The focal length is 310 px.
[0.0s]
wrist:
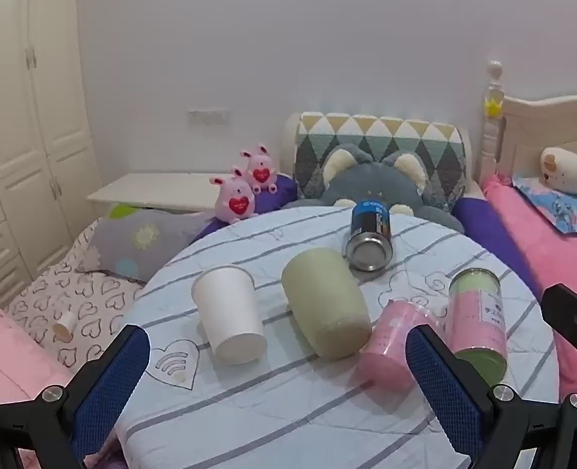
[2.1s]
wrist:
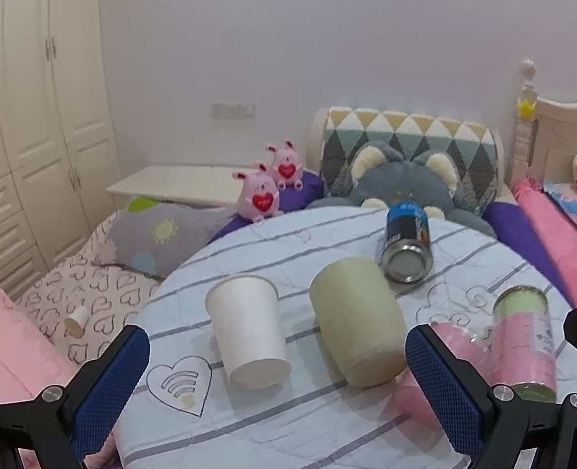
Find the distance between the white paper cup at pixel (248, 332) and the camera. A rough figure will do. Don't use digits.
two hundred forty-five millimetres
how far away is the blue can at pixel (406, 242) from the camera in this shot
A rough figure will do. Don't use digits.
three hundred fifty-five millimetres
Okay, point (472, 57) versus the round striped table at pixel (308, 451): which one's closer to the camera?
the round striped table at pixel (308, 451)
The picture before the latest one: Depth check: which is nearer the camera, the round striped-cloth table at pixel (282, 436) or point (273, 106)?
the round striped-cloth table at pixel (282, 436)
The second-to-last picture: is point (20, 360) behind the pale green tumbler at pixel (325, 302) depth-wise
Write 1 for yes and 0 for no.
1
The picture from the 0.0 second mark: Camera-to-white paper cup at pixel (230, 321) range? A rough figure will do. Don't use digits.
two hundred eighty-three millimetres
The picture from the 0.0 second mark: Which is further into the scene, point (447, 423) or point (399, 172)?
point (399, 172)
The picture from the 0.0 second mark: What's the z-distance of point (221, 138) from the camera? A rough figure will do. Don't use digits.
one thousand five hundred six millimetres
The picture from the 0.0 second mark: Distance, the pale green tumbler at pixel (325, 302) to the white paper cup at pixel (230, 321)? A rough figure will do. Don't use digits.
ninety-four millimetres
